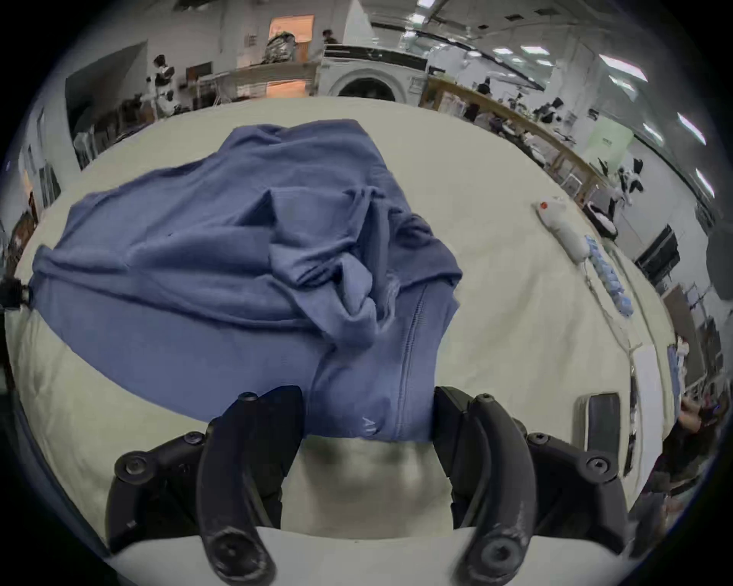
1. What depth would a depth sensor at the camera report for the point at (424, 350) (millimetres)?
Roughly 113 mm.
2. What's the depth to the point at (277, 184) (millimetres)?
Roughly 176 mm.
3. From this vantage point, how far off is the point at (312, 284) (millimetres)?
Roughly 126 mm.
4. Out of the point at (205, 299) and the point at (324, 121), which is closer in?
The point at (205, 299).
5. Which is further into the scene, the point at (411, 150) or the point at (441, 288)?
The point at (411, 150).
